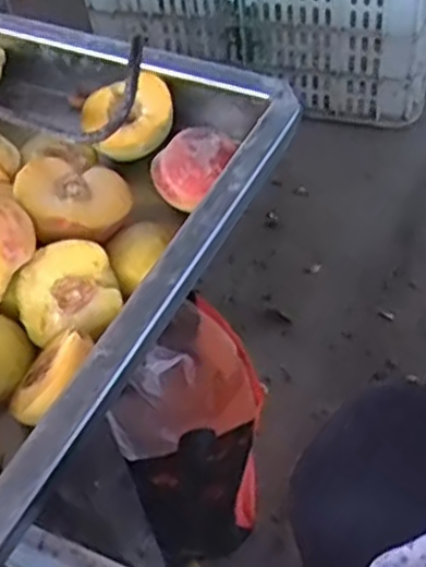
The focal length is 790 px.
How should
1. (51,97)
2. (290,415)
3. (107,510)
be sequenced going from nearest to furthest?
(107,510)
(51,97)
(290,415)

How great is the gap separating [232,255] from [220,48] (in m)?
0.32

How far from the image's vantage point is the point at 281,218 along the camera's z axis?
3.382 feet

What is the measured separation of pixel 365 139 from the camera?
3.625 feet

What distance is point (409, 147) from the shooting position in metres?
1.08

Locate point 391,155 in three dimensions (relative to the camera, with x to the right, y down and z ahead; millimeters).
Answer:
(249, -179, 1092)

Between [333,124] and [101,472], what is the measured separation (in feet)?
2.34

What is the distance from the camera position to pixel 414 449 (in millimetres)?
367

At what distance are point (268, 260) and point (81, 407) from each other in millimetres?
625

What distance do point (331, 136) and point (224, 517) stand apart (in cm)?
58.7

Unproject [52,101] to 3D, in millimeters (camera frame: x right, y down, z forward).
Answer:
(-129, -146, 625)

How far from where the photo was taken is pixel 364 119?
3.630 ft

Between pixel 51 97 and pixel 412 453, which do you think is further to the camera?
pixel 51 97

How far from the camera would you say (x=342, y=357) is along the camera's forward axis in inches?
35.56

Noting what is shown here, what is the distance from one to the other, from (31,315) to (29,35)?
0.833 ft

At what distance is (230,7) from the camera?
1046 mm

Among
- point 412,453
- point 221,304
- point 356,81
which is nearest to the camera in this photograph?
point 412,453

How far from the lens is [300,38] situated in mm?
1054

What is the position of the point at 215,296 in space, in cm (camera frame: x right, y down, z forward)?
(0.3, 1.5, 95.6)

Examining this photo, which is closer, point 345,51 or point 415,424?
point 415,424

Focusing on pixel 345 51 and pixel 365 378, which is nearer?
pixel 365 378

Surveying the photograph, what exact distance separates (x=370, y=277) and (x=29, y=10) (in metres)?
0.89

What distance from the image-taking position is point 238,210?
46.9 centimetres
